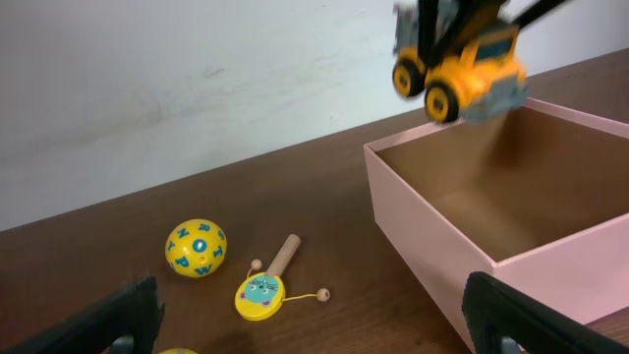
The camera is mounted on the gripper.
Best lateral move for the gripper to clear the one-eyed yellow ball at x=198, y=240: right.
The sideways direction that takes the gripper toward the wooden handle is left.
